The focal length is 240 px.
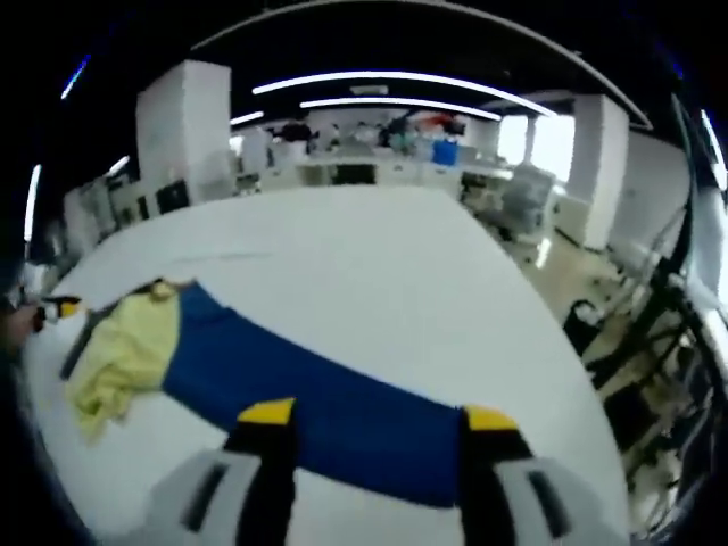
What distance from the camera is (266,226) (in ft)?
1.76

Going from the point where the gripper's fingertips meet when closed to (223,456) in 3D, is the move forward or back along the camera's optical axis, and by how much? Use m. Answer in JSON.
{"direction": "back", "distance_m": 0.072}

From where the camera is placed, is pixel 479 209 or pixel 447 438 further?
pixel 479 209

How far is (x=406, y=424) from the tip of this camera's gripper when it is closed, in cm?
6.3

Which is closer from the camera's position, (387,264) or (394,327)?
(394,327)

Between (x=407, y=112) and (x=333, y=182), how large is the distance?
404.3 cm

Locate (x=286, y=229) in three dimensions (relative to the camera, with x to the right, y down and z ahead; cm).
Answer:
(-20.2, -15.2, 51.2)

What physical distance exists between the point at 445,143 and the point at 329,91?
4.61 meters

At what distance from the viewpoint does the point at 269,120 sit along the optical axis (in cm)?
410.5

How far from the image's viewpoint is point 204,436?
14.3cm

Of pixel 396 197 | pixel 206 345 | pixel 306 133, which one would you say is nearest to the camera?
pixel 206 345

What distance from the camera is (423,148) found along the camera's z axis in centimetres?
235.2

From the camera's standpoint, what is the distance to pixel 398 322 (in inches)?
10.48

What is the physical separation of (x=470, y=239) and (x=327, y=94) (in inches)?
253.55

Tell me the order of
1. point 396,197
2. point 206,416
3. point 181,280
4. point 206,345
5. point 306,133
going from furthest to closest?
point 306,133 → point 396,197 → point 181,280 → point 206,345 → point 206,416

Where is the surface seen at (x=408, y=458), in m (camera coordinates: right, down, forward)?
(0.026, 0.120, 0.142)

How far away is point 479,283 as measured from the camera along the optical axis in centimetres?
32.8

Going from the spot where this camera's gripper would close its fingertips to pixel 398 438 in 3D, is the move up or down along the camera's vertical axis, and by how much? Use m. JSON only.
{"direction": "down", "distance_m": 0.054}

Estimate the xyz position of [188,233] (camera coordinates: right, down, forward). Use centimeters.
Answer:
(-57.8, -19.1, 56.3)

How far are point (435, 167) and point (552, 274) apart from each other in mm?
1604

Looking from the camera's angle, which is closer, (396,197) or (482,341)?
(482,341)

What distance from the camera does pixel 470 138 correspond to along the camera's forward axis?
5.11m

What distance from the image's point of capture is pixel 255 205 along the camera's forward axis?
0.74 metres

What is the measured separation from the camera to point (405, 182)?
2.06 m

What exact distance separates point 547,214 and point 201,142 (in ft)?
13.07

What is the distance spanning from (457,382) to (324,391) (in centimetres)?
12.0

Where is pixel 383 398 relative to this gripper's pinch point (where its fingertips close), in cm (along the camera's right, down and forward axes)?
(-0.2, 3.2, 6.0)
